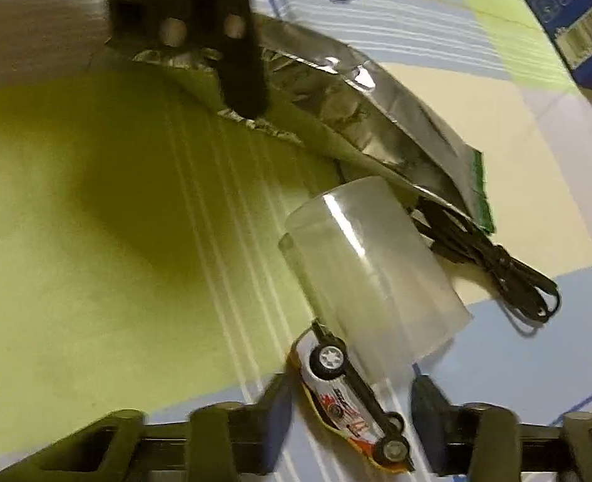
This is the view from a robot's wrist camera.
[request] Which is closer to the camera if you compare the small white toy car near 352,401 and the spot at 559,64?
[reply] The small white toy car near 352,401.
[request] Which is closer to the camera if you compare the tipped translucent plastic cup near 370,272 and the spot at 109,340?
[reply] The spot at 109,340.
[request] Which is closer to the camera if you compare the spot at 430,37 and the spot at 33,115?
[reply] The spot at 33,115.
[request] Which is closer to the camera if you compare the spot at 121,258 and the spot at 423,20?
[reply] The spot at 121,258.
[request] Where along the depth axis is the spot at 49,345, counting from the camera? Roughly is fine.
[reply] Roughly 14 cm.
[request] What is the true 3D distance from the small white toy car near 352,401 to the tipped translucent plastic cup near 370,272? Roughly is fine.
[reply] Roughly 5 cm.
